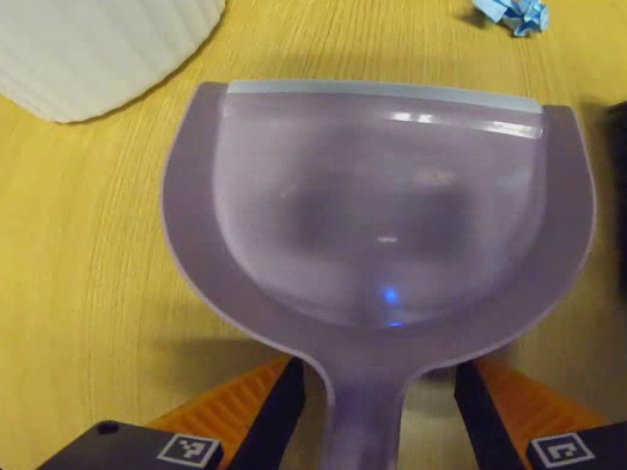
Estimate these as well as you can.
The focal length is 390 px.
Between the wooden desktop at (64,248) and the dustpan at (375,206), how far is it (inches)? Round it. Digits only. 8
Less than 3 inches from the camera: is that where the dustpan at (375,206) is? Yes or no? no
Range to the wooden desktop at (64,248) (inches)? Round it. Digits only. 8
